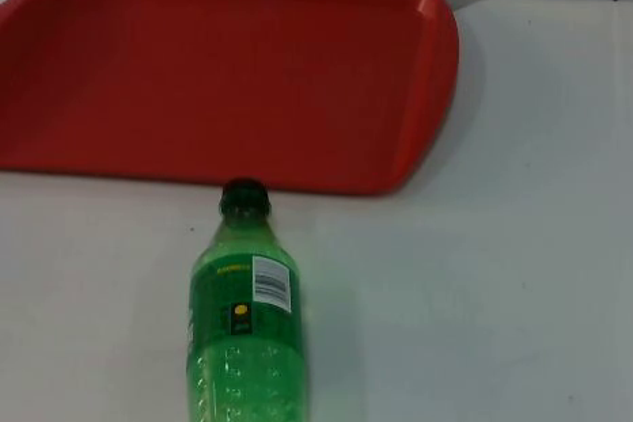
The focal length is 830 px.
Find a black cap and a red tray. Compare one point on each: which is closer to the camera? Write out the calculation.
Black cap: pixel (246, 196), depth ≈ 51.7 cm
Red tray: pixel (294, 84), depth ≈ 65.5 cm
Compare the depths: 51.7 < 65.5
Closer to the camera: black cap
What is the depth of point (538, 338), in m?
0.493
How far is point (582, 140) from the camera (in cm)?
61.2
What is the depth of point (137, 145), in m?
0.609
